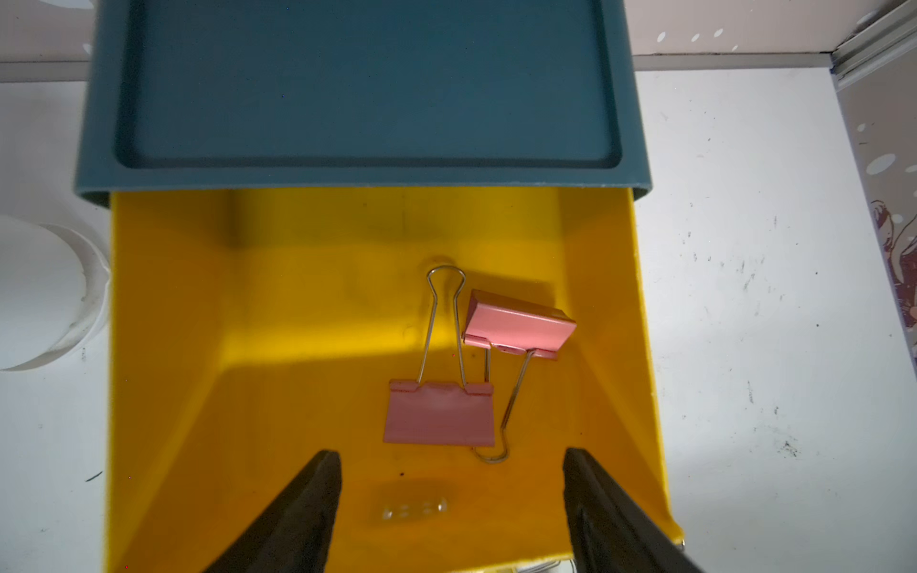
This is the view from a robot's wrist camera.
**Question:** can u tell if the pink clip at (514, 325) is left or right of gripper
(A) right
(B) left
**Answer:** (A)

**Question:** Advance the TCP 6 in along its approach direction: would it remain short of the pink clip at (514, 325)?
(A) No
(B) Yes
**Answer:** (A)

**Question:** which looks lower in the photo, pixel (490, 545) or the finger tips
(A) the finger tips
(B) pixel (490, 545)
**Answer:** (B)

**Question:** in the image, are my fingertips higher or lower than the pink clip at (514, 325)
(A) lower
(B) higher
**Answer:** (A)

